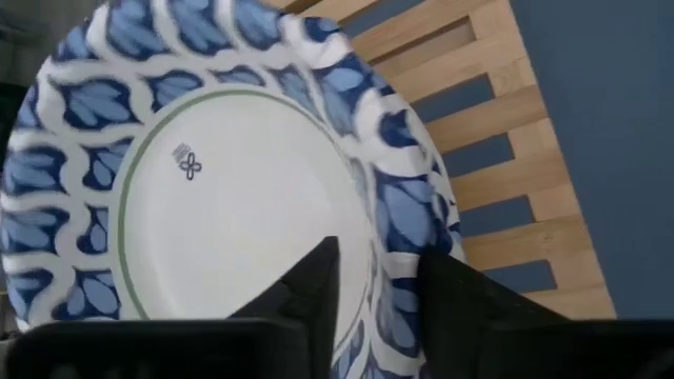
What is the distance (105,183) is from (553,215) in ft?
0.658

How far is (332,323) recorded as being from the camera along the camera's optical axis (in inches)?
3.25

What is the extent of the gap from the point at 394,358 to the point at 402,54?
0.133 m

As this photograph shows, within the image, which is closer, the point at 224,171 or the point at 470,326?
the point at 470,326

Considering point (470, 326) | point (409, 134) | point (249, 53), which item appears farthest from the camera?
point (249, 53)

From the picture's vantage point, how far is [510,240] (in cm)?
14.1

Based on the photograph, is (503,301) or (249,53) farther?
(249,53)

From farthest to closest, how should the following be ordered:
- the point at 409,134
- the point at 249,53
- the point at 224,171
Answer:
1. the point at 224,171
2. the point at 249,53
3. the point at 409,134

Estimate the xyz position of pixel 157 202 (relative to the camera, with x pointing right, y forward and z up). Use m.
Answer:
(-0.090, 0.166, -0.005)

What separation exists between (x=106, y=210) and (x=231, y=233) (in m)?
0.066

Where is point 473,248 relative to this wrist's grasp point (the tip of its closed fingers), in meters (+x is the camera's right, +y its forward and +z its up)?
(0.048, 0.038, -0.005)

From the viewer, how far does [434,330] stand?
0.080 meters

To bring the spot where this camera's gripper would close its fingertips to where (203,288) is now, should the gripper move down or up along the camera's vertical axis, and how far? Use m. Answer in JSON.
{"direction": "down", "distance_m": 0.026}

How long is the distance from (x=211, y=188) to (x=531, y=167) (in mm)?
139

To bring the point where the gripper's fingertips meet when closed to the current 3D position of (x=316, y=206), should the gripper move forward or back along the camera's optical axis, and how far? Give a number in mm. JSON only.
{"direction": "forward", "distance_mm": 27}

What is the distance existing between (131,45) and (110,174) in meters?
0.064

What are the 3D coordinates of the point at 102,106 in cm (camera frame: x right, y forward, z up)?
(-10.6, 15.1, 3.8)

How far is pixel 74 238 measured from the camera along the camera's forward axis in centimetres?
15.7

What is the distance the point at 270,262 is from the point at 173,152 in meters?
0.072

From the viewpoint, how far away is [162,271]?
16.6 cm

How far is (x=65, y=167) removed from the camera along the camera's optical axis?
0.153 metres

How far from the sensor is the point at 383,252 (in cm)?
8.9

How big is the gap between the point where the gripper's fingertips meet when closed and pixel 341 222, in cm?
2.5

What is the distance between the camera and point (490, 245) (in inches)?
5.69

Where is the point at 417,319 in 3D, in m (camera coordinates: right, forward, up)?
(0.020, 0.086, -0.032)

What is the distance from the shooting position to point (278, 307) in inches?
2.44
